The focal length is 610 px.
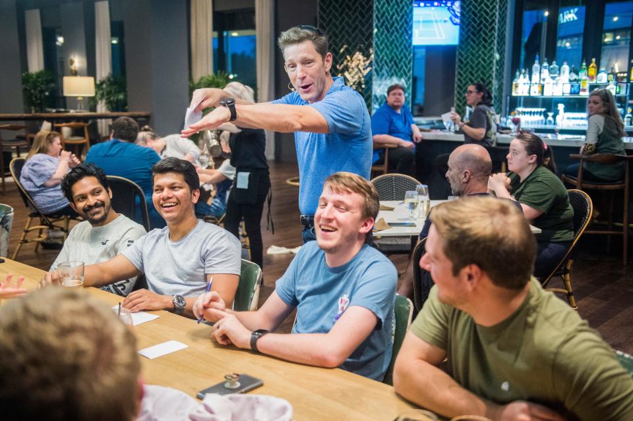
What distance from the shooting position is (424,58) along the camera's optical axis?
1167 centimetres

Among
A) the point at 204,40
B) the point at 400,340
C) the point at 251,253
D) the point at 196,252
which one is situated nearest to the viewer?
the point at 400,340

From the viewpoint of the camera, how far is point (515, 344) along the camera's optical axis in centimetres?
132

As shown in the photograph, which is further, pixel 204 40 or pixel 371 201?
pixel 204 40

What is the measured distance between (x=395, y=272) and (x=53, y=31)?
52.1 feet

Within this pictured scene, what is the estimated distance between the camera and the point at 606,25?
8711 millimetres

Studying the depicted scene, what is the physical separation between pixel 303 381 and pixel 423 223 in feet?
7.59

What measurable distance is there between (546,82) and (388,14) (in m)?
2.67

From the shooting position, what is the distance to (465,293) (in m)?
1.32

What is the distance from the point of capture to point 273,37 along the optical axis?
13.1m

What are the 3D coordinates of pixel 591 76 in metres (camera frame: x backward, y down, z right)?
(-8.11, -1.77, 3.63)

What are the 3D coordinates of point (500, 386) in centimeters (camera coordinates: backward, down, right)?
(-138, 39, 41)

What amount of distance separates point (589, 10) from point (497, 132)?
3162 millimetres

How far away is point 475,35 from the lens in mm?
9414

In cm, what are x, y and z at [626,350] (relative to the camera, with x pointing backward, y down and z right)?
(-357, 81, 180)

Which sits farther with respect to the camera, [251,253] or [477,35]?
[477,35]

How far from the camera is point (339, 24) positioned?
1016 cm

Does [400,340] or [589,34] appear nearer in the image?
[400,340]

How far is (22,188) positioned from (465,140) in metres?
4.47

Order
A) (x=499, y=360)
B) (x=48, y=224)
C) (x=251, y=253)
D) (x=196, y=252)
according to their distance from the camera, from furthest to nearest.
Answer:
(x=48, y=224) > (x=251, y=253) > (x=196, y=252) > (x=499, y=360)

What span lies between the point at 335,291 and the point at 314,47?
100 cm

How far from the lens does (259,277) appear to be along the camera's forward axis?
2.46m

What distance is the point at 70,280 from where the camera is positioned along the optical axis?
83.4 inches
